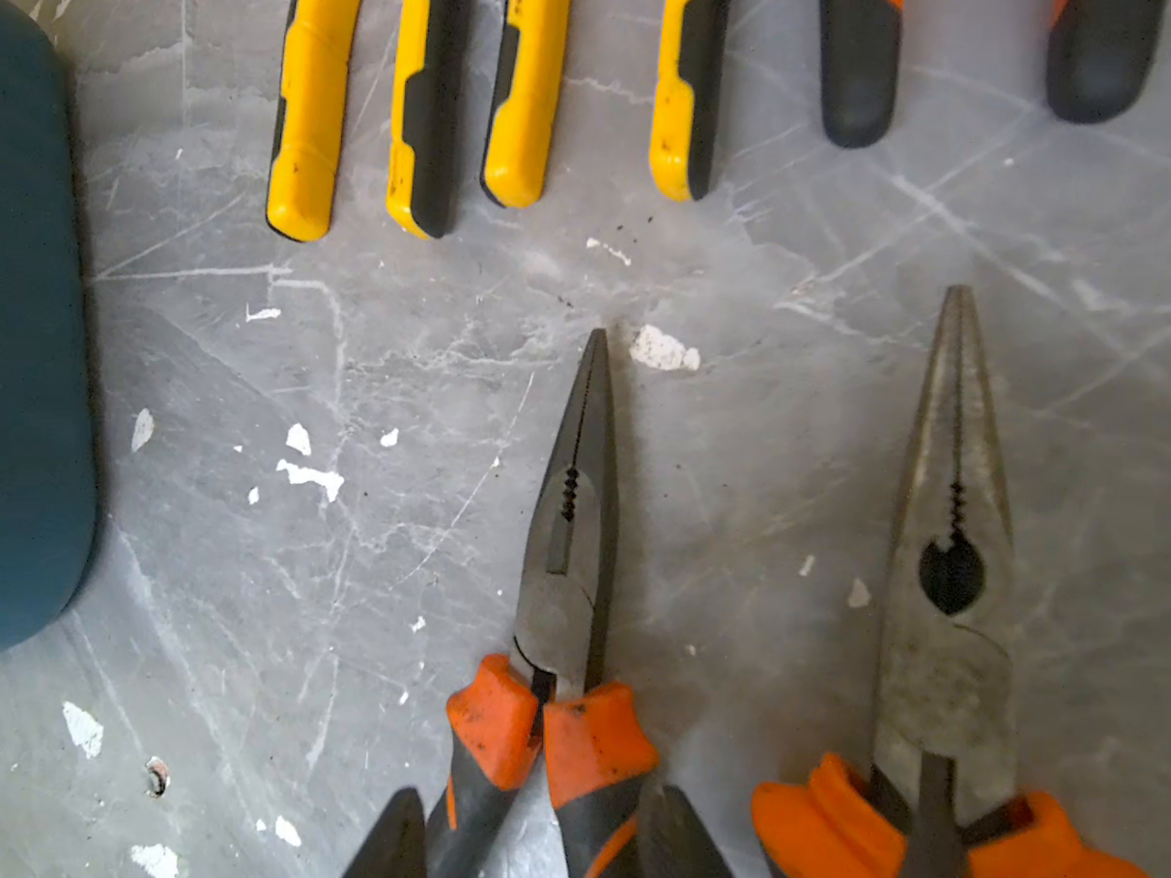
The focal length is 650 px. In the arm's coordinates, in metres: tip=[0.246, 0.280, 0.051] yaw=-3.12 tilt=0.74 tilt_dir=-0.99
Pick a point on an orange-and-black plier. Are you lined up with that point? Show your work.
Orange-and-black plier: at (551, 709)
Spot straight below the gripper: (587, 774)
Error right in the image ≈ -0.008 m
Error up in the image ≈ 0.009 m
Image right, in the arm's axes = (cos(yaw), sin(yaw)) = (cos(-3.12), sin(-3.12)) = (-1.000, -0.022)
Image up, in the arm's axes = (-sin(yaw), cos(yaw)) = (0.022, -1.000)
Move = error right × image right + error up × image up = -0.008 × (-1.000, -0.022) + 0.009 × (0.022, -1.000) = (0.008, -0.009) m
Goal = tip + move = (0.246, 0.280) + (0.008, -0.009) = (0.254, 0.271) m
Length of the move = √(0.008² + (-0.009)²) = 0.012 m
Lined up (within 0.02 m)? 0.012 < 0.02, so yes
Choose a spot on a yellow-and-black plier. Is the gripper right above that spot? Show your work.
Yellow-and-black plier: at (313, 162)
Spot straight below the gripper: (587, 774)
Error right in the image ≈ -0.077 m
Error up in the image ≈ 0.133 m
Image right, in the arm's axes = (cos(yaw), sin(yaw)) = (cos(-3.12), sin(-3.12)) = (-1.000, -0.022)
Image up, in the arm's axes = (-sin(yaw), cos(yaw)) = (0.022, -1.000)
Move = error right × image right + error up × image up = -0.077 × (-1.000, -0.022) + 0.133 × (0.022, -1.000) = (0.080, -0.131) m
Goal = tip + move = (0.246, 0.280) + (0.080, -0.131) = (0.326, 0.149) m
Length of the move = √(0.080² + (-0.131)²) = 0.153 m
Lined up (within 0.02 m)? 0.153 ≥ 0.02, so no
